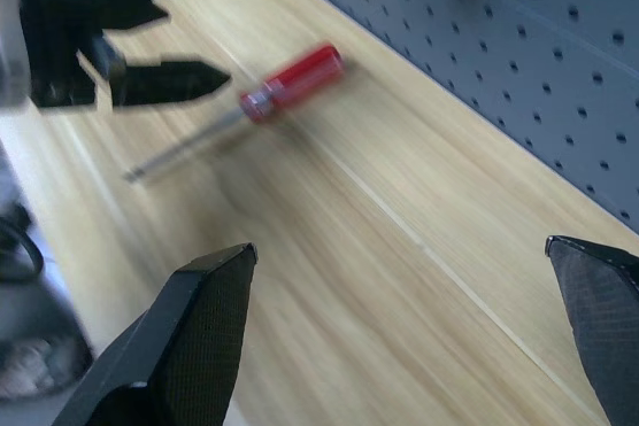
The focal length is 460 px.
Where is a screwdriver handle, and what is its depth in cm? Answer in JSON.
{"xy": [317, 68], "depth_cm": 34.1}
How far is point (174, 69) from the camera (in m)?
0.26
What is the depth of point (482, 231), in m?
0.28
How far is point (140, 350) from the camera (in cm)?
6.4
